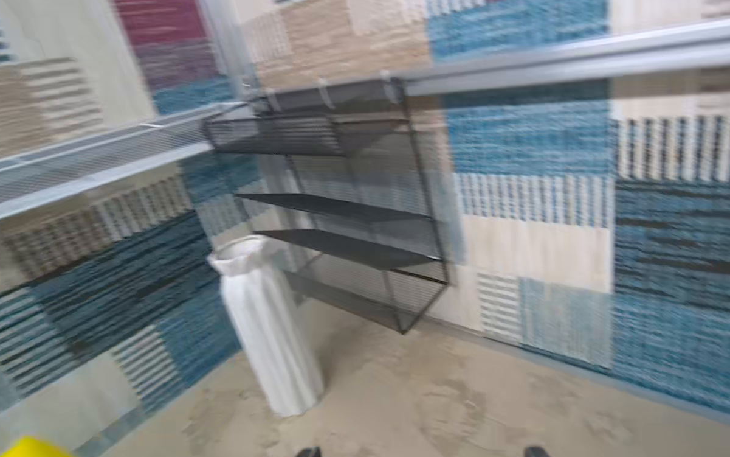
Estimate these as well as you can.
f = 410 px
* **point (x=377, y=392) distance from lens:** 23.6 in.
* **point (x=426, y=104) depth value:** 22.2 in.
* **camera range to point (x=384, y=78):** 20.7 in.
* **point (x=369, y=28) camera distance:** 22.5 in.
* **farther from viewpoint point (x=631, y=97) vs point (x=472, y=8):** Point (x=472, y=8).
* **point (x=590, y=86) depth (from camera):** 16.0 in.
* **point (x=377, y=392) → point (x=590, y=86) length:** 18.3 in.
